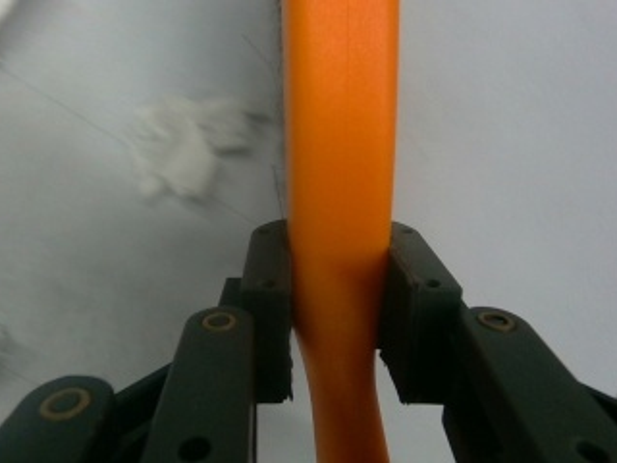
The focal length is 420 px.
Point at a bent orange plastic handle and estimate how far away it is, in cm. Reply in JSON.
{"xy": [338, 31], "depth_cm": 7.8}
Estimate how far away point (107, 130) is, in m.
0.14
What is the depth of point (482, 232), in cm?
16.8
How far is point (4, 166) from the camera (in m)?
0.14
